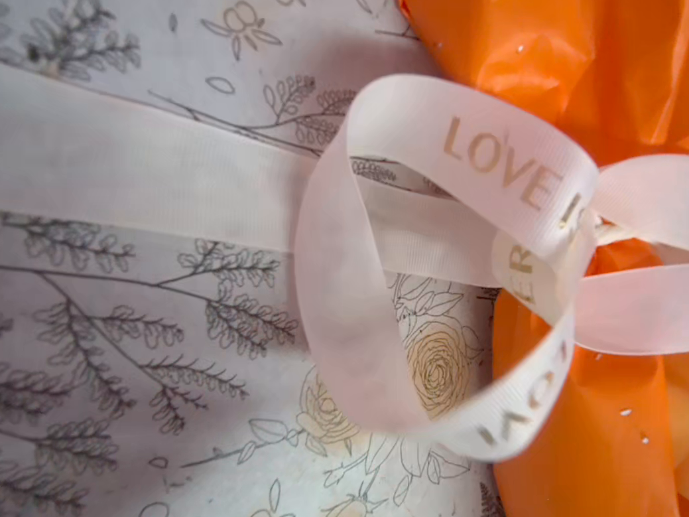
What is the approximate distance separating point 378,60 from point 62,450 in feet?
0.42

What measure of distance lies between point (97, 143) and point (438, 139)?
75 millimetres

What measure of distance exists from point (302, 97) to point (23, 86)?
60 mm

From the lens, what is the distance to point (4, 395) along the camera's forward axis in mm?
96

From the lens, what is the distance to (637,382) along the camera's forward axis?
118 mm

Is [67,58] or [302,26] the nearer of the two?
[67,58]

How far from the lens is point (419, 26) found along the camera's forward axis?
0.15 meters

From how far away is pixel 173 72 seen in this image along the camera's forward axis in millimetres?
114

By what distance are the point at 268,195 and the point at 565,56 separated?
0.09 metres

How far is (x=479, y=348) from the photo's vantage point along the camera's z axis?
0.17m

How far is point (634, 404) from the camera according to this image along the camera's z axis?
0.382 feet

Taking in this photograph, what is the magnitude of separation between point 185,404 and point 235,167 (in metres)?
0.06

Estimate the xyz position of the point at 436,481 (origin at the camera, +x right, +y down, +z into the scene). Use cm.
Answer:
(3.5, 8.0, 15.9)

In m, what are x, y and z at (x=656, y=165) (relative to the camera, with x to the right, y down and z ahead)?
(0.092, -0.026, 0.121)

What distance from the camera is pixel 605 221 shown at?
0.424 feet

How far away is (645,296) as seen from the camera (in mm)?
124

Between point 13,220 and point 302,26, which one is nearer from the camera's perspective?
point 13,220

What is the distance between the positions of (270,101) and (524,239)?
0.07 metres

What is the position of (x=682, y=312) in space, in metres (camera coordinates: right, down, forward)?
(0.106, 0.016, 0.124)

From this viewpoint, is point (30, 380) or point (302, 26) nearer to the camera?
point (30, 380)

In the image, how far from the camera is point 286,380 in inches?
5.02
